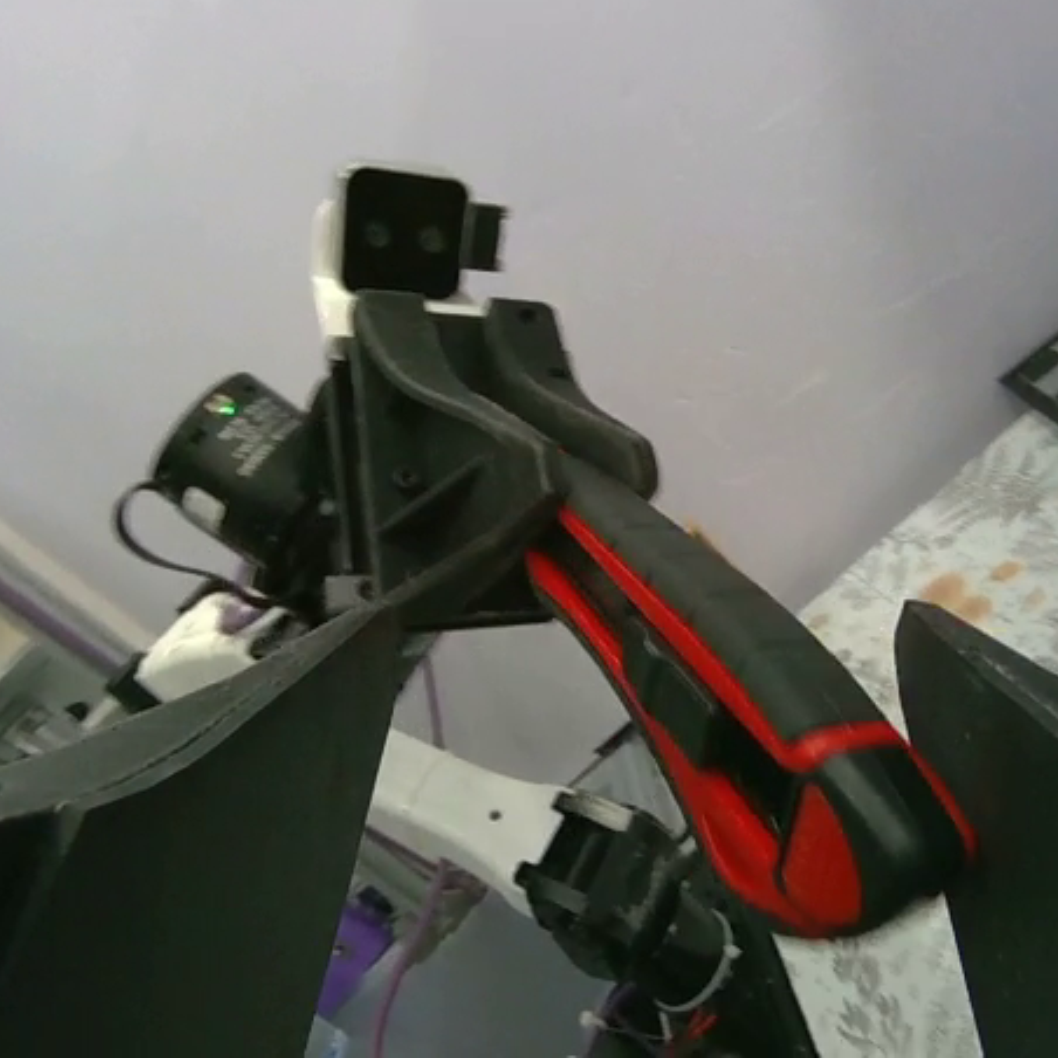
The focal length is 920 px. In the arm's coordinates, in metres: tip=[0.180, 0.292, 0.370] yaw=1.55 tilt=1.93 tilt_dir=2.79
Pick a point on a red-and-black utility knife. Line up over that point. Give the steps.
Red-and-black utility knife: at (813, 806)
Spot straight below the gripper: (663, 640)
Gap right in the image ≈ 0.013 m
Gap up in the image ≈ -0.036 m
Image right, in the arm's axes = (cos(yaw), sin(yaw)) = (cos(1.55), sin(1.55)) = (0.021, 1.000)
Image up, in the arm's axes = (-sin(yaw), cos(yaw)) = (-1.000, 0.021)
Move = gap right · image right + gap up · image up = 0.013 · (0.021, 1.000) + (-0.036) · (-1.000, 0.021) = (0.036, 0.012) m
Target = tip + move = (0.180, 0.292) + (0.036, 0.012) = (0.216, 0.304) m
Length of the move = √(0.036² + 0.012²) = 0.038 m
Lined up before moving (within 0.02 m)? 0.038 ≥ 0.02, so no
